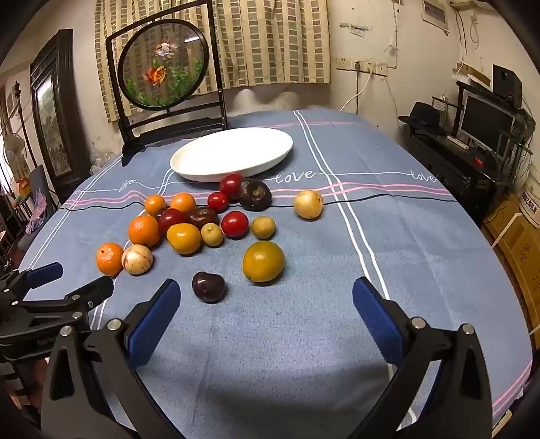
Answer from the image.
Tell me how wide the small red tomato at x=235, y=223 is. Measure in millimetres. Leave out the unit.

33

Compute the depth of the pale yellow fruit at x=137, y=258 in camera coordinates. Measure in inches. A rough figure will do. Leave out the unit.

8

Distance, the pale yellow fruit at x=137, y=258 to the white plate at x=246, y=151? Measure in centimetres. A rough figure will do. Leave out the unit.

32

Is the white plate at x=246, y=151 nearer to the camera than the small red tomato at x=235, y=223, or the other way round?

small red tomato

